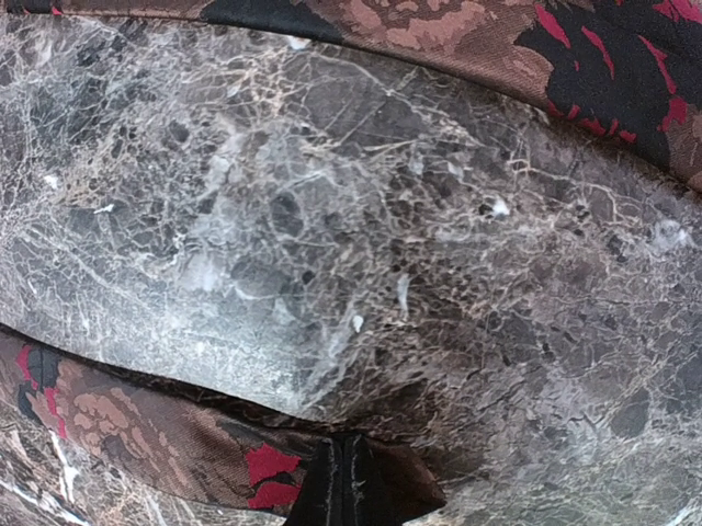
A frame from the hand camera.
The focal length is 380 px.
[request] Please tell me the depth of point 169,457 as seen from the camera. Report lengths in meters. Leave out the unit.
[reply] 0.096
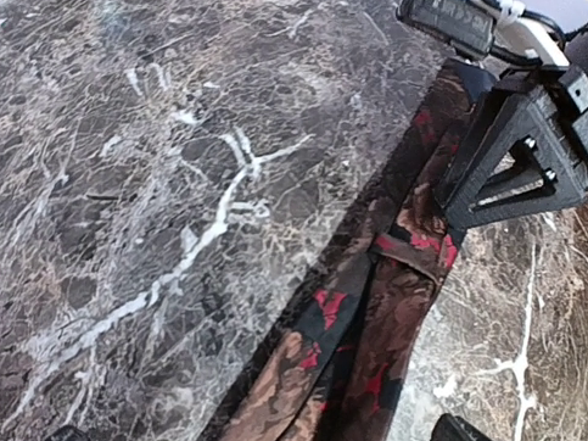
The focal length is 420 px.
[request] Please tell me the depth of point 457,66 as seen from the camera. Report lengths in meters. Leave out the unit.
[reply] 0.342
